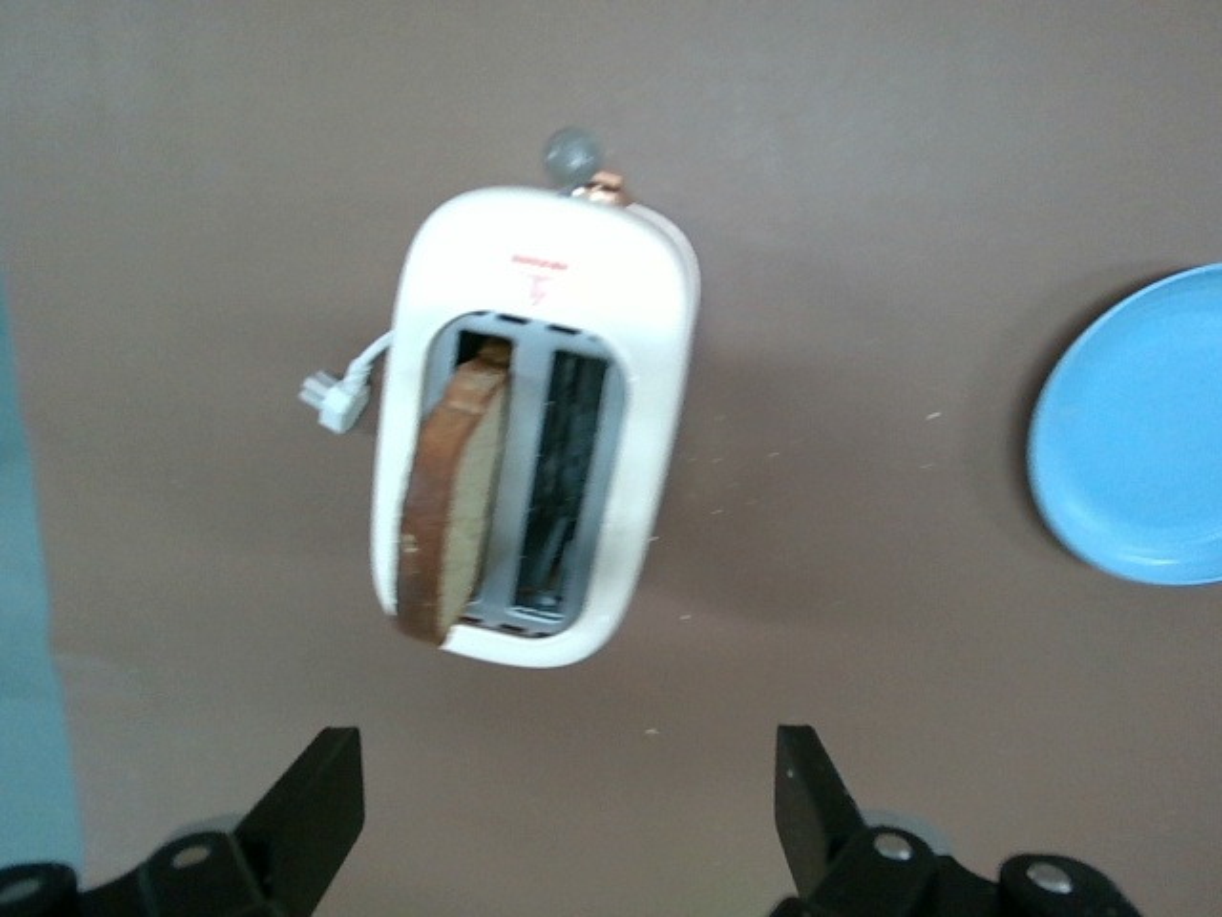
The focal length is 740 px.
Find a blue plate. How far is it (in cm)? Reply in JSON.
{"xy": [1127, 425], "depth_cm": 45.4}
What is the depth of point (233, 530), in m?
0.53
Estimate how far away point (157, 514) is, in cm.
53.4
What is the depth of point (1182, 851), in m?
0.55
